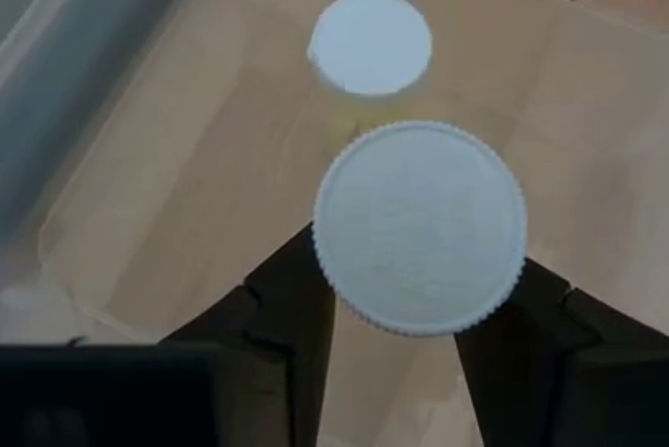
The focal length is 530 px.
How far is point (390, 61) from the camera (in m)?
0.114
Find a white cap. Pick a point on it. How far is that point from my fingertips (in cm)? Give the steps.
Where the fingertips would meet: pixel (397, 250), depth ≈ 11.0 cm
White cap: pixel (419, 223), depth ≈ 6.5 cm
Ahead = object depth - fingertip depth = 6.5 - 11.0 = -4.5 cm
Right of the fingertips ≈ -0.1 cm
Down from the fingertips ≈ -1.1 cm
Distance = √(ahead² + right² + down²) = √((-4.5)² + (-0.1)² + (-1.1)²) = 4.6 cm
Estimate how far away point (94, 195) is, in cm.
17.0
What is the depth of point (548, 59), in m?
0.186
